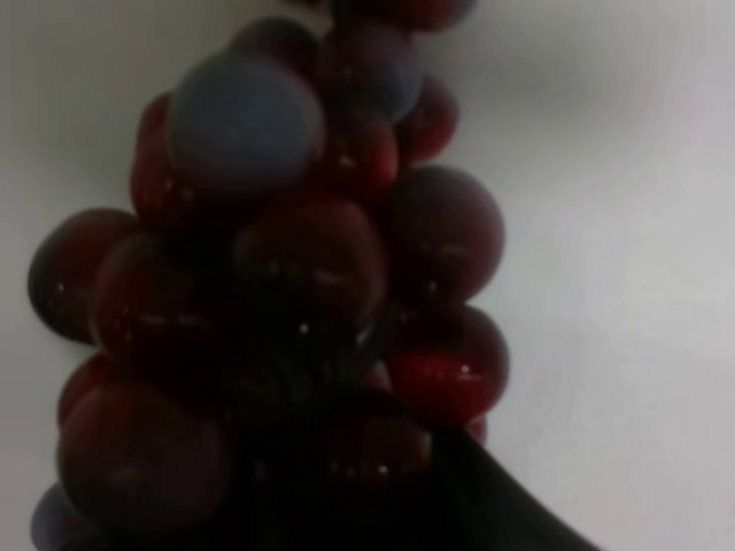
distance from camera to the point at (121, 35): 148 mm
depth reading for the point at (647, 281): 159 mm
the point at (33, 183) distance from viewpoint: 164 mm
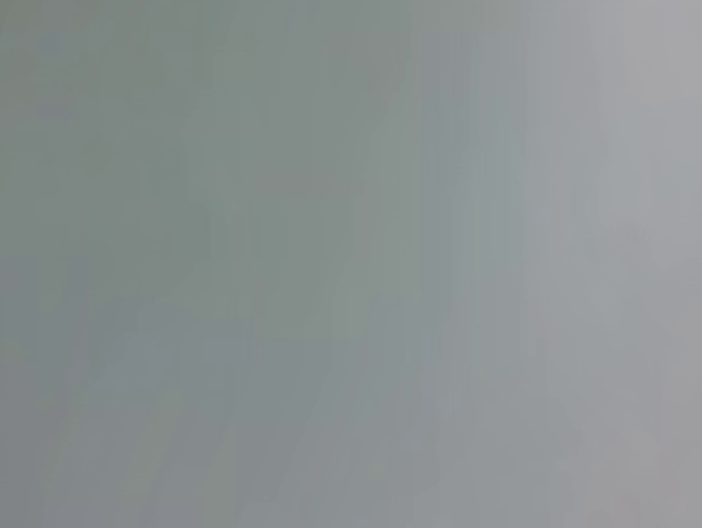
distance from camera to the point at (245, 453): 399 mm
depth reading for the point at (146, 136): 447 mm
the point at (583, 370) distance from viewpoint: 411 mm
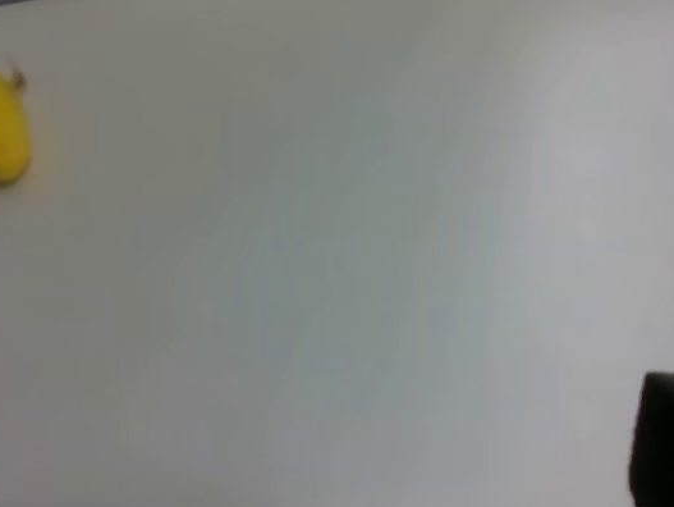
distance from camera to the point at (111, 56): 559 mm
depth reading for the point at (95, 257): 462 mm
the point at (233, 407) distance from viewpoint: 401 mm
